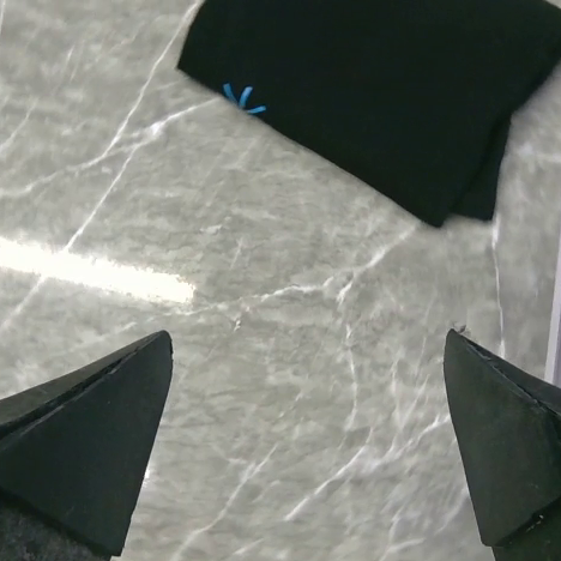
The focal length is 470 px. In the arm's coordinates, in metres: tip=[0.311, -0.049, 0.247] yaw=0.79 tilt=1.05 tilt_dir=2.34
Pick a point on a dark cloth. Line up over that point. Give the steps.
Dark cloth: at (404, 90)
Spot straight below the gripper: (307, 359)
Offset right in the picture ≈ 0.079 m
Offset up in the picture ≈ 0.222 m
Picture right, in the arm's axes = (cos(yaw), sin(yaw)) = (cos(0.79), sin(0.79)) = (0.704, 0.710)
Picture up, in the arm's axes = (-sin(yaw), cos(yaw)) = (-0.710, 0.704)
Move = offset right × picture right + offset up × picture up = 0.079 × (0.704, 0.710) + 0.222 × (-0.710, 0.704) = (-0.102, 0.212) m
Goal = tip + move = (0.311, -0.049) + (-0.102, 0.212) = (0.209, 0.163) m
Length of the move = √((-0.102)² + 0.212²) = 0.235 m
Lined up already (within 0.02 m)? 0.235 ≥ 0.02, so no
